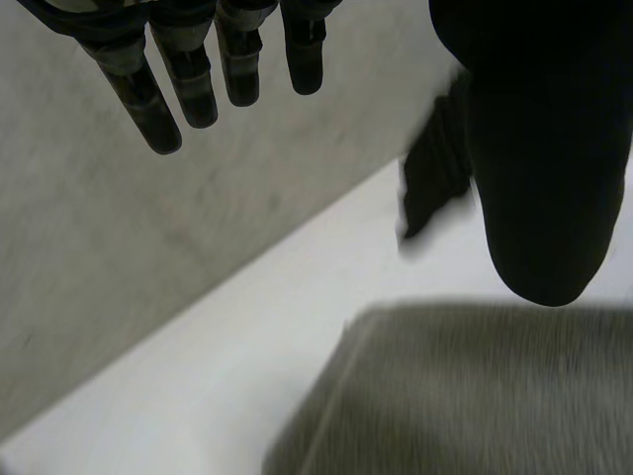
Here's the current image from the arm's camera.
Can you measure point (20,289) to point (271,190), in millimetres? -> Looks like 405 mm.
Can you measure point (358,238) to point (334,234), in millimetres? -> Looks like 69 mm.
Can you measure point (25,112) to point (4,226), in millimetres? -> Looks like 152 mm.
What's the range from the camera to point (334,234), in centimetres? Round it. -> 63 cm or so.
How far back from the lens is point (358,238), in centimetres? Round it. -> I'd estimate 57 cm.
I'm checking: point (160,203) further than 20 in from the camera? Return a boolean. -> True
